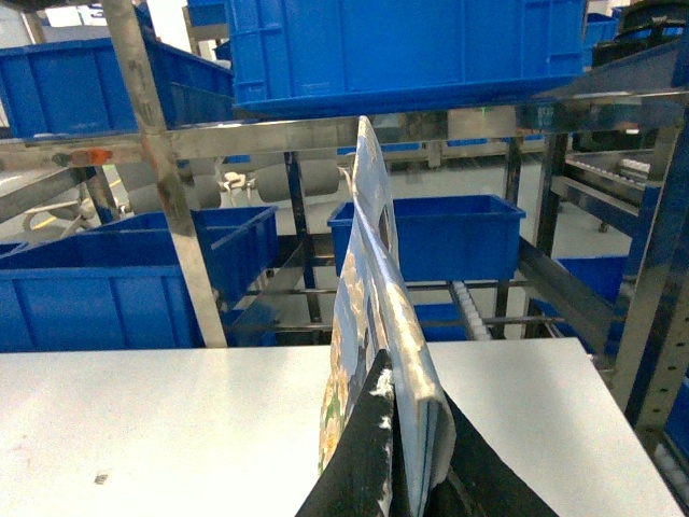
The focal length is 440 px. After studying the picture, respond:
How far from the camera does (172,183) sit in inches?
22.38

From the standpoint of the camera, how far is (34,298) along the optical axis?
30.38 inches

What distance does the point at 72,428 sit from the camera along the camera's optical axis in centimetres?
58.1

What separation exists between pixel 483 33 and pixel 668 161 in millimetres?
275

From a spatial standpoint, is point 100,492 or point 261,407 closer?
point 100,492

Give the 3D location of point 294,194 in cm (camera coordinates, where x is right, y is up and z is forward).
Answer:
(-18.3, 21.9, 129.1)

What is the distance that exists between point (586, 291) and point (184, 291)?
741 millimetres

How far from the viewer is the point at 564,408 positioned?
0.540 metres

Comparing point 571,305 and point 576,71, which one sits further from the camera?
point 571,305

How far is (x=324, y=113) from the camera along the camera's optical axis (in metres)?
0.542

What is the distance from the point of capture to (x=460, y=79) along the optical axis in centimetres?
48.3

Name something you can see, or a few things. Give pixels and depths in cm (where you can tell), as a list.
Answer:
- pale grey table (162, 432): 56.3 cm
- flower gift bag (371, 312)

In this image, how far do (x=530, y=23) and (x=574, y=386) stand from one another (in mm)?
445

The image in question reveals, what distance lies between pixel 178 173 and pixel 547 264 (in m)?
0.835

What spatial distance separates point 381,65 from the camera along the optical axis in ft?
1.603

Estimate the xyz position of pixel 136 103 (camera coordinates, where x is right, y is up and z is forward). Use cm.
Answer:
(-26.6, 19.8, 52.2)

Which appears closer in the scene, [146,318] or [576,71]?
[576,71]

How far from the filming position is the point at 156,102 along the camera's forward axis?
1.709ft
